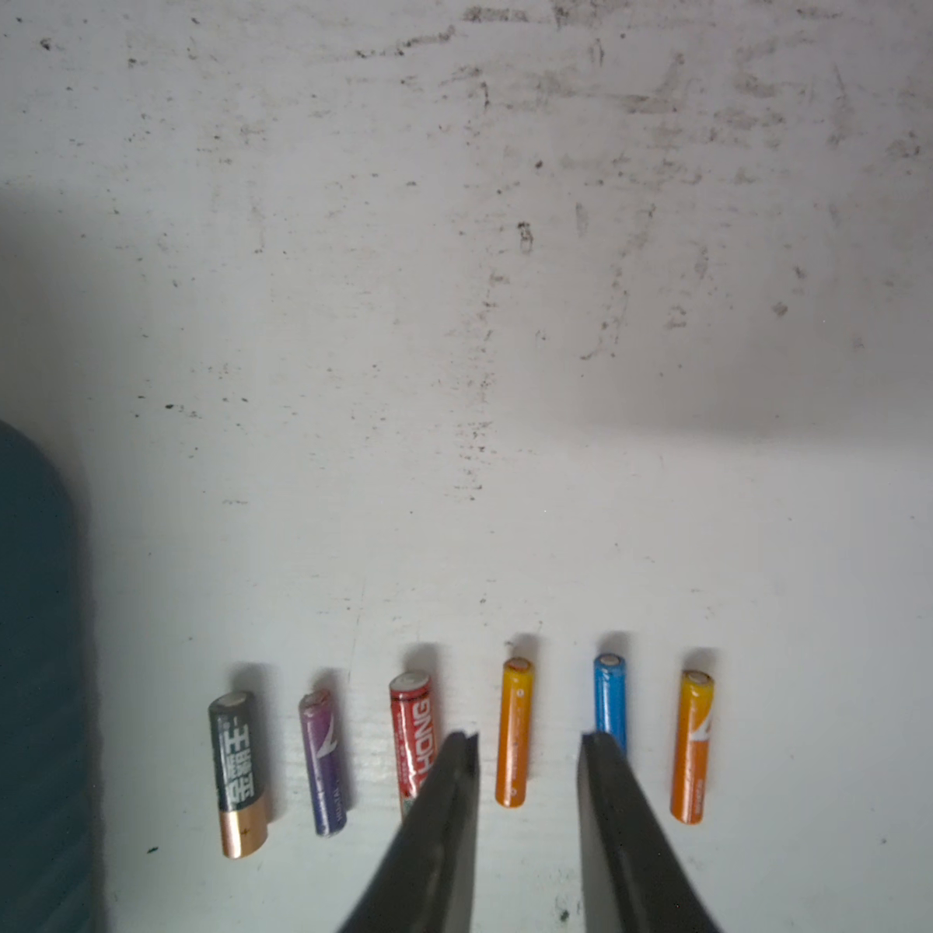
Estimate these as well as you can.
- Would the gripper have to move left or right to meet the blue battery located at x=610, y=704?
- right
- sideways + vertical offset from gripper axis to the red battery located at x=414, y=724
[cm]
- left: 3.2 cm; down: 5.2 cm
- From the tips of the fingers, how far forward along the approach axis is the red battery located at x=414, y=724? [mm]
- about 49 mm
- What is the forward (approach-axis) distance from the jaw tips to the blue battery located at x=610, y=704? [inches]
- about 2.0 in
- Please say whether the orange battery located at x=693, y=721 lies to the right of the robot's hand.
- yep
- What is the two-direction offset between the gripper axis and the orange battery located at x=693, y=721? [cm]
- right: 5.4 cm; down: 5.0 cm
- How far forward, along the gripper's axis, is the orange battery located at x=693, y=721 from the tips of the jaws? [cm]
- about 4.9 cm
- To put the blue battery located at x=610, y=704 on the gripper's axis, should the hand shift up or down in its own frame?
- down
